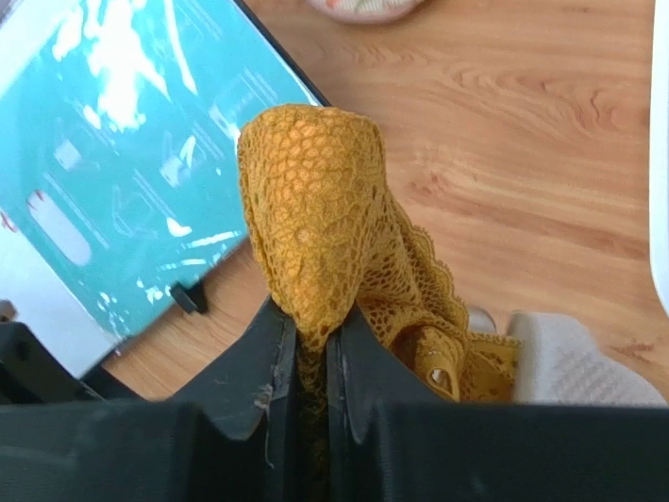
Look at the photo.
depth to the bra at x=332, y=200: 120 millimeters.
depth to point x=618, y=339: 388 millimeters.
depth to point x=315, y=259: 117 millimeters.
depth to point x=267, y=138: 127 millimeters.
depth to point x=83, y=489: 32 millimeters.
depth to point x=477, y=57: 510 millimeters.
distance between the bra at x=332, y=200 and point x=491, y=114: 399 millimeters.
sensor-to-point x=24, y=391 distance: 226 millimeters.
